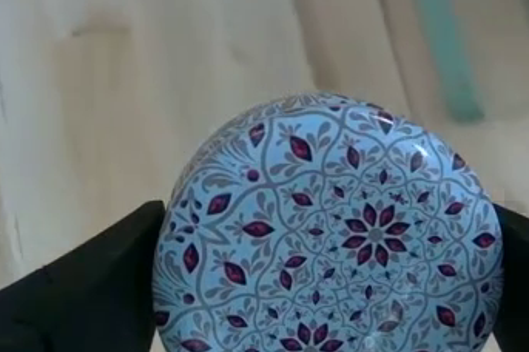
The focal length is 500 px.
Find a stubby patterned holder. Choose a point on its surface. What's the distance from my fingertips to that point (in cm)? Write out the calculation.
Where the fingertips would meet: pixel (329, 228), depth ~ 10.9 cm
Stubby patterned holder: pixel (329, 274), depth ~ 8.4 cm
Ahead = object depth - fingertip depth = 8.4 - 10.9 = -2.5 cm
Right of the fingertips ~ -0.2 cm
Down from the fingertips ~ 0.3 cm
Distance = sqrt(ahead**2 + right**2 + down**2) = sqrt((-2.5)**2 + (-0.2)**2 + 0.3**2) = 2.5 cm
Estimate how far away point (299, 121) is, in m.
0.08
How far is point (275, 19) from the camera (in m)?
0.27
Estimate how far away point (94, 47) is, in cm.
27.1
